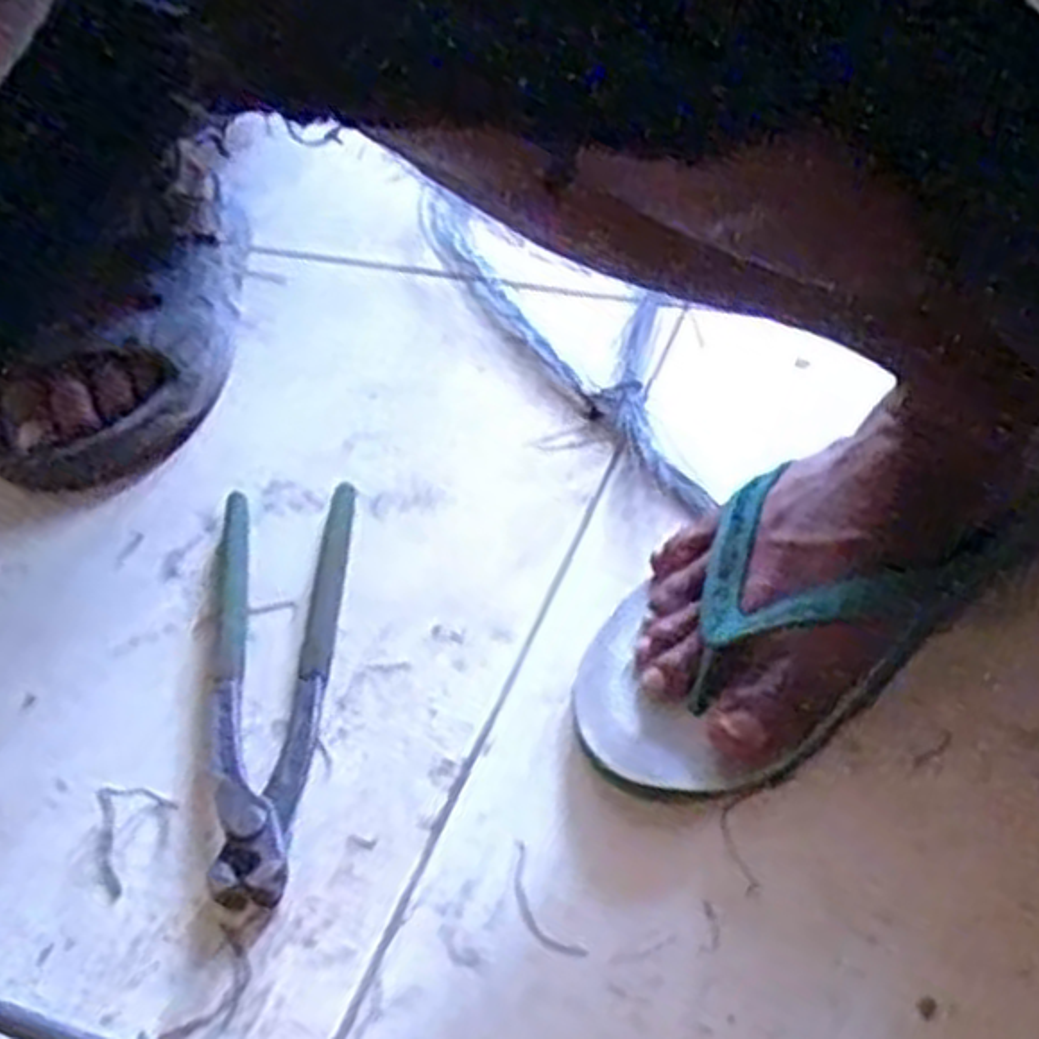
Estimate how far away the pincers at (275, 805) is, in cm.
57.5
